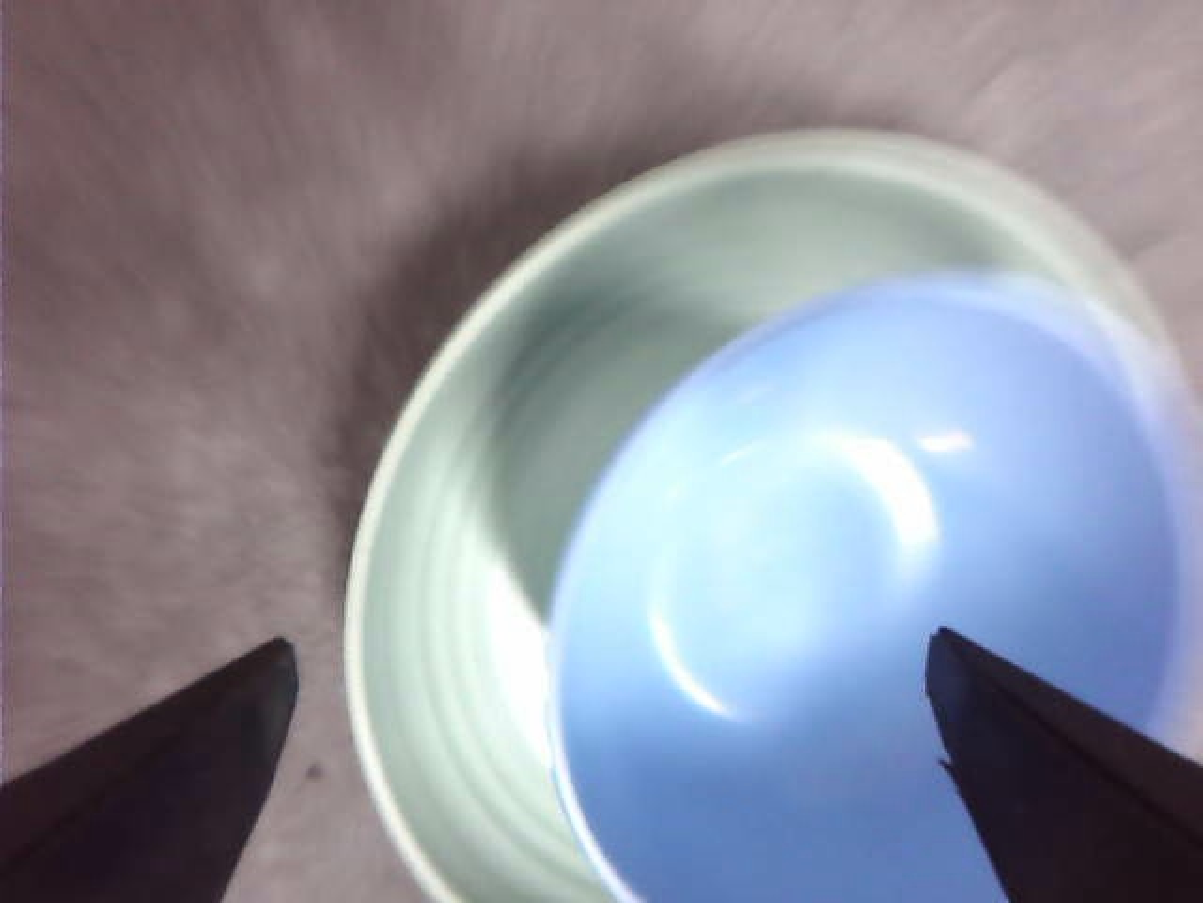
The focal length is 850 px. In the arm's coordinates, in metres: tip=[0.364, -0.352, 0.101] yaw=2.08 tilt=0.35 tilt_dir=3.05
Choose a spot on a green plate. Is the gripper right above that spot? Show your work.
Green plate: pixel (741, 230)
Spot straight below the gripper: (555, 561)
Offset right in the image ~ 0.041 m
Offset up in the image ~ 0.073 m
Image right, in the arm's axes = (cos(yaw), sin(yaw)) = (cos(2.08), sin(2.08)) = (-0.487, 0.873)
Image up, in the arm's axes = (-sin(yaw), cos(yaw)) = (-0.873, -0.487)
Move = offset right * image right + offset up * image up = 0.041 * (-0.487, 0.873) + 0.073 * (-0.873, -0.487) = (-0.084, 0.000) m
Target = tip + move = (0.364, -0.352) + (-0.084, 0.000) = (0.280, -0.352) m
Distance to move = sqrt((-0.084)**2 + 0.000**2) = 0.084 m
Lined up (within 0.02 m)? 0.084 >= 0.02, so no
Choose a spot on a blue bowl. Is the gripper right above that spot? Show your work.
Blue bowl: pixel (916, 456)
Spot straight below the gripper: (555, 561)
Offset right in the image ~ 0.085 m
Offset up in the image ~ 0.023 m
Image right, in the arm's axes = (cos(yaw), sin(yaw)) = (cos(2.08), sin(2.08)) = (-0.487, 0.873)
Image up, in the arm's axes = (-sin(yaw), cos(yaw)) = (-0.873, -0.487)
Move = offset right * image right + offset up * image up = 0.085 * (-0.487, 0.873) + 0.023 * (-0.873, -0.487) = (-0.061, 0.063) m
Target = tip + move = (0.364, -0.352) + (-0.061, 0.063) = (0.303, -0.289) m
Distance to move = sqrt((-0.061)**2 + 0.063**2) = 0.088 m
Lined up (within 0.02 m)? 0.088 >= 0.02, so no
